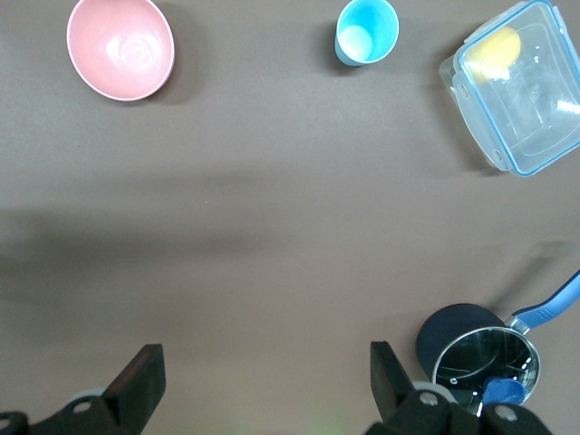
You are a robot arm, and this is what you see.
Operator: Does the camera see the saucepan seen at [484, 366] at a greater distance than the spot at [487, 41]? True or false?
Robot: true
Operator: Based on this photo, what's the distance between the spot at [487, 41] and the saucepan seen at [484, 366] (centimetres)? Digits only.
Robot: 50.8
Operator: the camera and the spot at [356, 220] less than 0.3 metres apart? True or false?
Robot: false
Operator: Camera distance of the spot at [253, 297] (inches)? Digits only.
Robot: 23.3
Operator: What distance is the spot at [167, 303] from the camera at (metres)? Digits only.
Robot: 0.591
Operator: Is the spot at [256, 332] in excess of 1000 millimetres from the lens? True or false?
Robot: false
